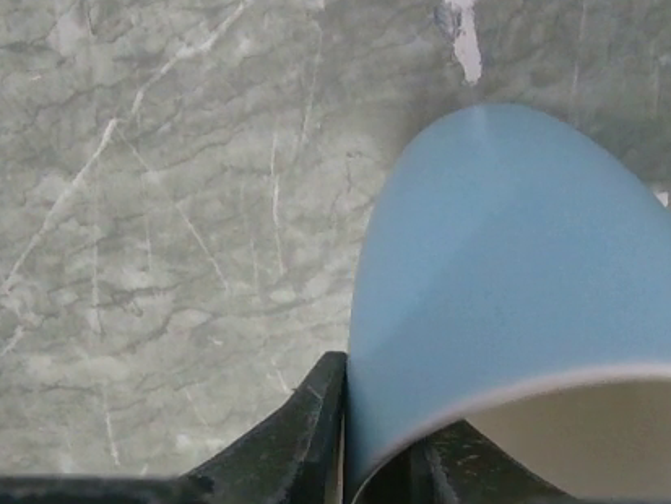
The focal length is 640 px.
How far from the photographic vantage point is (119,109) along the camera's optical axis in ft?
0.710

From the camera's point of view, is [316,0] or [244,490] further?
[316,0]

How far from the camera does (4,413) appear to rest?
294 millimetres

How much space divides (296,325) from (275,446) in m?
0.151

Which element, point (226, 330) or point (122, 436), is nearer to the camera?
point (226, 330)

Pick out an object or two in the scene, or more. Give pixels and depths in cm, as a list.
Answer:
- light blue cup (540, 280): 9.6 cm

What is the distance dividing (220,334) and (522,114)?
0.467 ft

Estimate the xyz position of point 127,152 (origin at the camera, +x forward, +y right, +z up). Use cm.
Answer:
(22.2, -7.0, 3.4)

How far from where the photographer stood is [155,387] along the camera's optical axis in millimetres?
265

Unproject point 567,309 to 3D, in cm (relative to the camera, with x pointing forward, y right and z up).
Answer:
(9.1, 3.4, -0.8)

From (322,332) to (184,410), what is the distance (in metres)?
0.076

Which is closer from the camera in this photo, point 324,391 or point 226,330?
point 324,391

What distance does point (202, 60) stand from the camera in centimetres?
20.3

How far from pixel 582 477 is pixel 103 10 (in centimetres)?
18.9

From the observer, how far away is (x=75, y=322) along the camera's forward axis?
26.0 centimetres

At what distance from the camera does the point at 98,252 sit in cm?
24.3

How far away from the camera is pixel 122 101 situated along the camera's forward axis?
21.5 centimetres

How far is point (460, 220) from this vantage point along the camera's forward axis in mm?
113
